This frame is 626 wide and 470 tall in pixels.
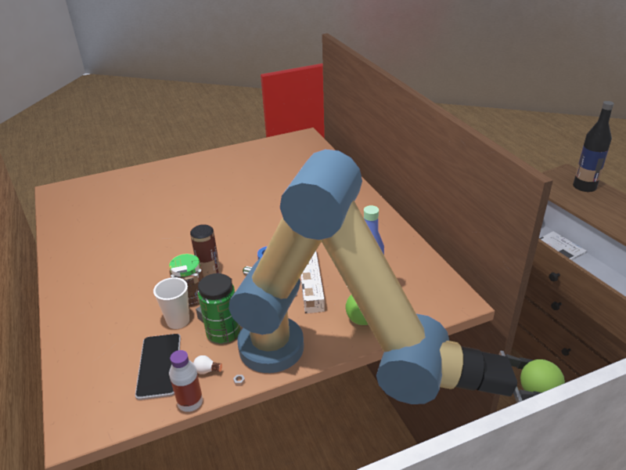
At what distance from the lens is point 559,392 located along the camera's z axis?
29.13 inches

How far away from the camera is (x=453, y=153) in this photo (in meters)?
1.31

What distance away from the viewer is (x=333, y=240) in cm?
88.1

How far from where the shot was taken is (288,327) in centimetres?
112.5

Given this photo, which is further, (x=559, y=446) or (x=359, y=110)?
(x=359, y=110)

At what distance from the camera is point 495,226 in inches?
48.46

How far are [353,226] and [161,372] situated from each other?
0.51 m

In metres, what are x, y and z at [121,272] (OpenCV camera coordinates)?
(-0.463, 0.092, 1.380)

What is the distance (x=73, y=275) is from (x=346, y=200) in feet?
2.72

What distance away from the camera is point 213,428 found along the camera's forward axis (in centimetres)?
204.4

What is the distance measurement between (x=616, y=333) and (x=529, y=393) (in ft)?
2.62

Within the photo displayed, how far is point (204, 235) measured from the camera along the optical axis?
1.26 metres

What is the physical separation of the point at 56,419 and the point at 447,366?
70.8cm

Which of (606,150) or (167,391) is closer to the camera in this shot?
(167,391)

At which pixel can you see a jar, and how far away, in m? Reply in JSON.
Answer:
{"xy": [217, 308], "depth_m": 1.115}

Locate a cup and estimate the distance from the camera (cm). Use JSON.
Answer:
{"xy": [175, 305], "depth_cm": 117.3}

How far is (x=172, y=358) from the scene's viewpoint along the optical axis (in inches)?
39.03

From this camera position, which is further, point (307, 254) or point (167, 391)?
point (167, 391)

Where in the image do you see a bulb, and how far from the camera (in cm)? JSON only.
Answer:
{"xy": [206, 365], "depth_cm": 109.9}

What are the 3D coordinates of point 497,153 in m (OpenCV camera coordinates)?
(0.376, -0.165, 1.163)
